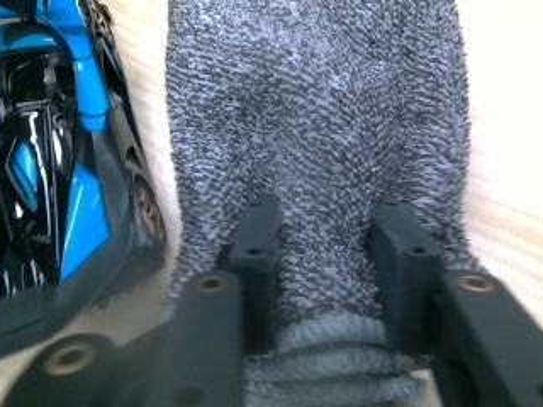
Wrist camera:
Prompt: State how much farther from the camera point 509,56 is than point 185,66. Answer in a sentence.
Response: The depth of point 509,56 exceeds that of point 185,66 by 3.6 cm.

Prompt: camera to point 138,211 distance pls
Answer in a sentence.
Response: From the viewpoint of this photo, point 138,211 is 10.0 cm away.

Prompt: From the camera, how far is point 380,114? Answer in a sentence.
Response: Along the camera's viewing axis, point 380,114 is 9.7 cm out.

